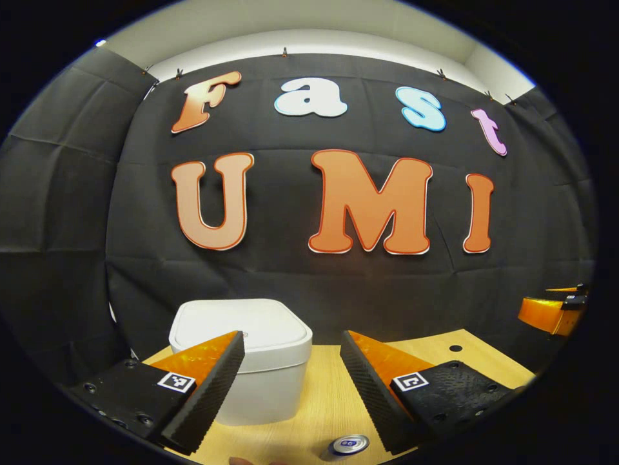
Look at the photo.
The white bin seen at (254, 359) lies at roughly 215 mm from the camera.
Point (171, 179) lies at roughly 598 mm from the camera.
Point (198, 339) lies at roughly 228 mm from the camera.
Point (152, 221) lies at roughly 584 mm from the camera.
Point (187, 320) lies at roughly 281 mm from the camera.
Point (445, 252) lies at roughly 569 mm from the camera.
